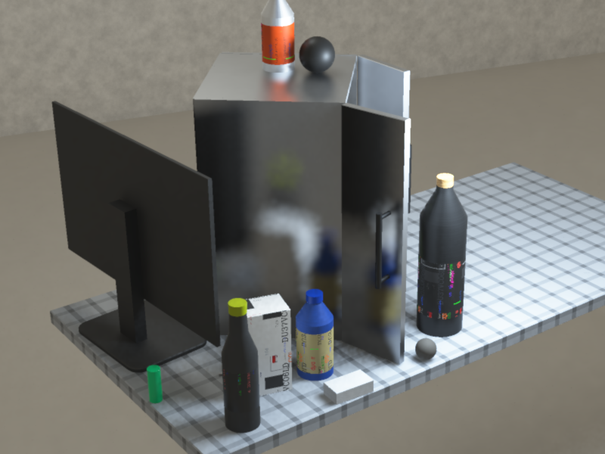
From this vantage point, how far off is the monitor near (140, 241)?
7.0ft.
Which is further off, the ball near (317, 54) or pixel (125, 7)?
Pixel (125, 7).
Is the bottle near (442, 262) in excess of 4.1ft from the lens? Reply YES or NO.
YES.
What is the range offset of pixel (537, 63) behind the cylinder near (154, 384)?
13.4ft.
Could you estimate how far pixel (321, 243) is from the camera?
7.0ft.
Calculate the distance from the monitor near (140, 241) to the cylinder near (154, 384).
0.9ft.
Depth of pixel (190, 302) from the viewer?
6.7ft.
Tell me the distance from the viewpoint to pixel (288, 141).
6.8ft.
